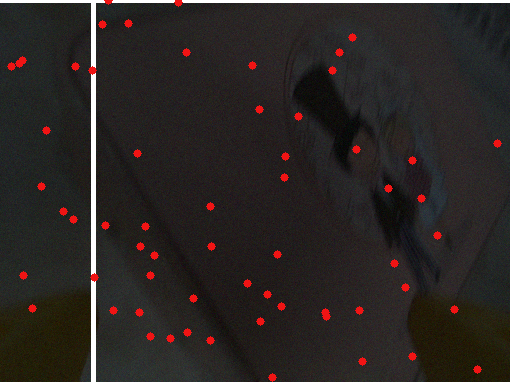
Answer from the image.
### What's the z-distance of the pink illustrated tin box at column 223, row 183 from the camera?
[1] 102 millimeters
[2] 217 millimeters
1

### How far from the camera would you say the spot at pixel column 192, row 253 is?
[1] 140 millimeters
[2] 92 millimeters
2

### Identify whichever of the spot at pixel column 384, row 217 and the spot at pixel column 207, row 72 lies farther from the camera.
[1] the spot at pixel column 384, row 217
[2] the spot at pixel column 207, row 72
1

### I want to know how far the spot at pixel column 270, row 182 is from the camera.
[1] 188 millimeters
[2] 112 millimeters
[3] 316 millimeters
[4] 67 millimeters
2

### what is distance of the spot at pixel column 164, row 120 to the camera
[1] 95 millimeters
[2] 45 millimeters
1

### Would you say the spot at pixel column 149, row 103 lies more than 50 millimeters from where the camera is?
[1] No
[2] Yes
2

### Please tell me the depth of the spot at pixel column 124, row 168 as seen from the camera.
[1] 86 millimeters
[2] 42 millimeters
1

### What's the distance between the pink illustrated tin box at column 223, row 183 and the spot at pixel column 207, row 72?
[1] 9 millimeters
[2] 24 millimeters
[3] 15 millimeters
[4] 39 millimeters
4

